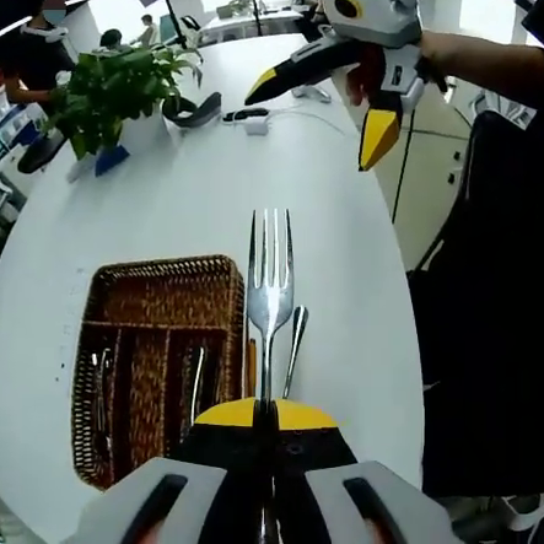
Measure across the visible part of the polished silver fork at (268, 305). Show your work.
Real size: about 2.4 cm
Opposite edges: (247, 305), (292, 305)
Size in the image = 292 - 247 = 45 px
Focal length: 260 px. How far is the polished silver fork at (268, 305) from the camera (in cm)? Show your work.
Depth = focal length * real size / size in the image = 260 * 2.4 / 45 = 13.9 cm
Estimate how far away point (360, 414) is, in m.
0.272
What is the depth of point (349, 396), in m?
0.285
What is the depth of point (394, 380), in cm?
28.4
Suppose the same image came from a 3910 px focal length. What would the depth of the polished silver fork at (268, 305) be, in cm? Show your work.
Depth = focal length * real size / size in the image = 3910 * 2.4 / 45 = 208.5 cm
